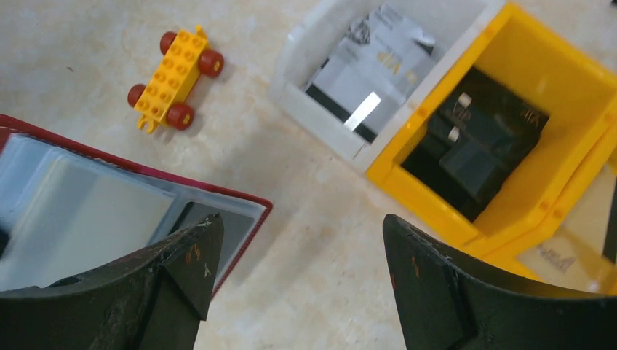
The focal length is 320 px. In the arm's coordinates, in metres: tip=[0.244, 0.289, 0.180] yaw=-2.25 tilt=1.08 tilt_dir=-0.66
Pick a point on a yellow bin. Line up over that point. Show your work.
Yellow bin: pixel (519, 52)
Spot straight below the gripper: (308, 233)
Offset right in the image ≈ 0.187 m
Offset up in the image ≈ 0.154 m
Image right, in the arm's axes = (cos(yaw), sin(yaw)) = (cos(-2.25), sin(-2.25)) = (-0.628, -0.778)
Image up, in the arm's axes = (-sin(yaw), cos(yaw)) = (0.778, -0.628)
Move = offset right × image right + offset up × image up = 0.187 × (-0.628, -0.778) + 0.154 × (0.778, -0.628) = (0.002, -0.242) m
New position = tip + move = (0.244, 0.289) + (0.002, -0.242) = (0.246, 0.047) m
Distance to move = √(0.002² + (-0.242)²) = 0.242 m
Lined up before moving (within 0.02 m)? 0.242 ≥ 0.02, so no
